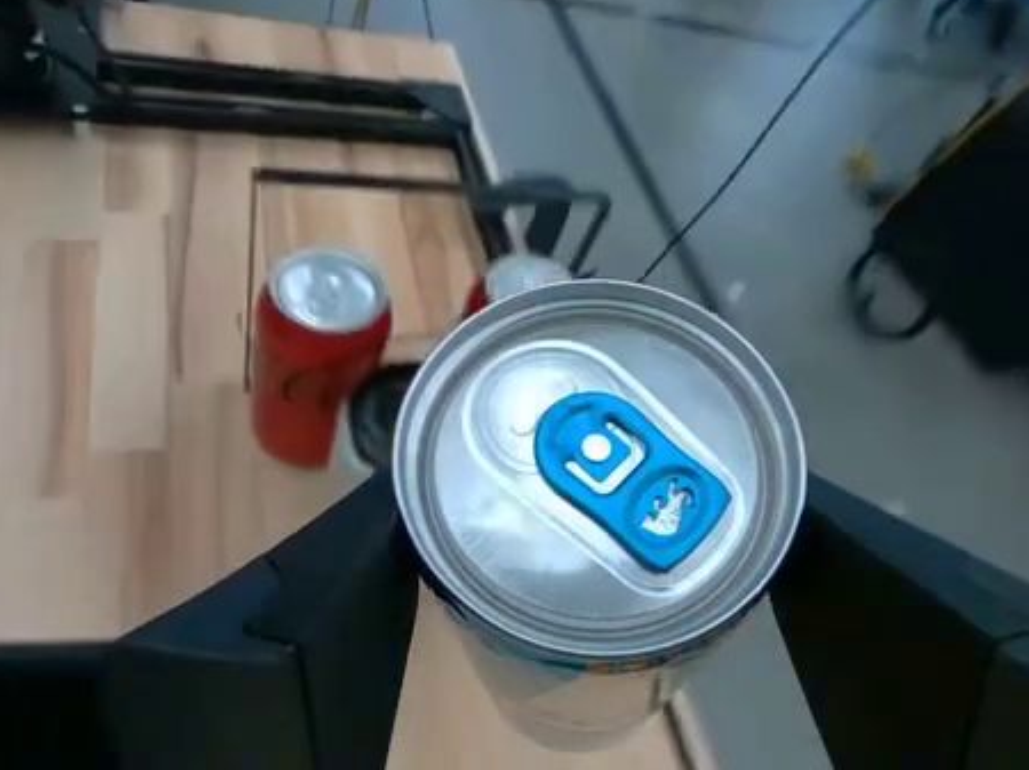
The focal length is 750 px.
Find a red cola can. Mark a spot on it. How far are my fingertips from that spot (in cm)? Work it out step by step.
Where the fingertips would meet: at (602, 489), depth ≈ 10.9 cm
Red cola can: at (522, 268), depth ≈ 40.0 cm
Ahead = object depth − fingertip depth = 40.0 − 10.9 = 29.1 cm
Right of the fingertips ≈ -1.4 cm
Down from the fingertips ≈ -6.9 cm
Total distance = √(ahead² + right² + down²) = √(29.1² + (-1.4)² + (-6.9)²) = 29.9 cm
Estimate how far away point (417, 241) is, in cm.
63.1
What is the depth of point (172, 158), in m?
0.599
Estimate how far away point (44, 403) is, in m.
0.447
